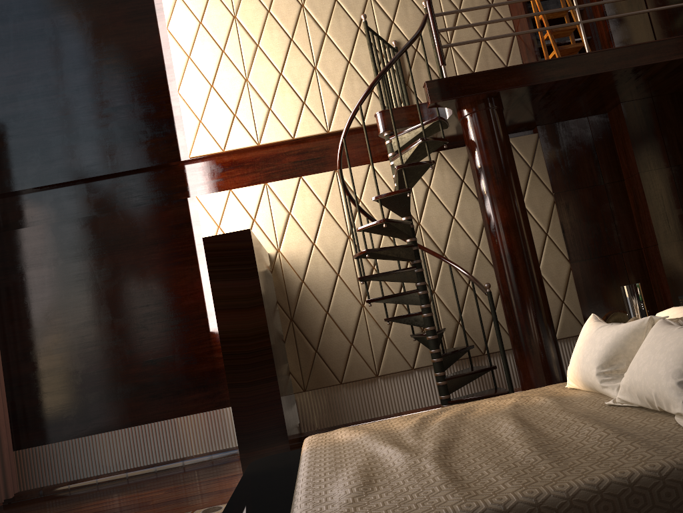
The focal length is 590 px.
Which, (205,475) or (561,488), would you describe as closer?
(561,488)

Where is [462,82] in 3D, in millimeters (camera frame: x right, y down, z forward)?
(835, -1198, 4078)

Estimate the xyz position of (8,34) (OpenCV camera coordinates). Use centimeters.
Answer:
(-289, -193, 514)

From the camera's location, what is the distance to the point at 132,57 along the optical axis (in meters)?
5.15

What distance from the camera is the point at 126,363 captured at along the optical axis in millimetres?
4828

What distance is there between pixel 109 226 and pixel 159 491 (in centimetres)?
221

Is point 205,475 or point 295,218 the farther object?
point 295,218

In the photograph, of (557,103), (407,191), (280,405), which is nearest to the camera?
(280,405)

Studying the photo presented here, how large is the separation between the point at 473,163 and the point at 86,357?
3419mm

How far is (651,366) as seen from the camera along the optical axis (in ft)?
5.96

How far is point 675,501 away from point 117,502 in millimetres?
3534

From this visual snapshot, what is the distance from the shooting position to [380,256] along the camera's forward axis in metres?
4.31

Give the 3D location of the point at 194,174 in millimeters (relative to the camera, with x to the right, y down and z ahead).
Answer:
(-1270, -711, 5106)

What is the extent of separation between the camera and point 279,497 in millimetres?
1951

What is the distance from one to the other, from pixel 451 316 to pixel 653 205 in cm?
188

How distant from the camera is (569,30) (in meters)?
4.78

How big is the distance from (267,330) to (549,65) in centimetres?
265

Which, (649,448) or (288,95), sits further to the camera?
(288,95)

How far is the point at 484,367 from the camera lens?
443 cm

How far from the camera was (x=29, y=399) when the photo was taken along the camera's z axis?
4.77 metres

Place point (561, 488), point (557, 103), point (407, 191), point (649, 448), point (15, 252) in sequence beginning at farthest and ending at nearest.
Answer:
point (15, 252) → point (557, 103) → point (407, 191) → point (649, 448) → point (561, 488)

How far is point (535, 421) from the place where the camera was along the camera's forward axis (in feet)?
6.77

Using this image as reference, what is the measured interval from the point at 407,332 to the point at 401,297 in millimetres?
570
